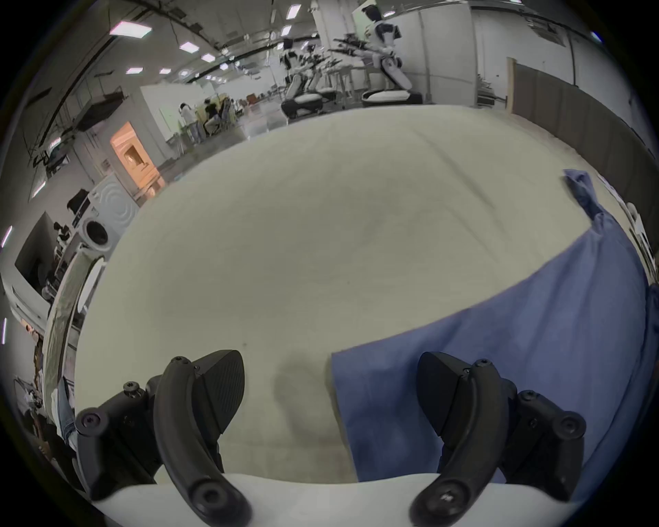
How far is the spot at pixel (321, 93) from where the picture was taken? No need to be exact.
3.17 m
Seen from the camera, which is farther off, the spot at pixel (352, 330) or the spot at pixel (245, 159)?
the spot at pixel (245, 159)
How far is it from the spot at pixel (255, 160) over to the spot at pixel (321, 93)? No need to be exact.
4.47 m
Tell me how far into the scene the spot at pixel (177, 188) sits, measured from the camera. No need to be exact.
0.47 m
